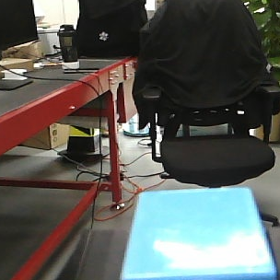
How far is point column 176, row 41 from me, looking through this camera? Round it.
Point column 176, row 41 appears at a camera distance of 2.2 meters.
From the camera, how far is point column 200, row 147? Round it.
In this image, the depth of point column 200, row 147 is roughly 2.1 meters.
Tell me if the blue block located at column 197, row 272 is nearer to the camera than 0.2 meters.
Yes
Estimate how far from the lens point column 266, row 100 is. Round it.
Point column 266, row 100 has a depth from the camera of 2.1 meters.
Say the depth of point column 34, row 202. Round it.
The z-distance from the camera to point column 34, row 202 is 2.6 meters.
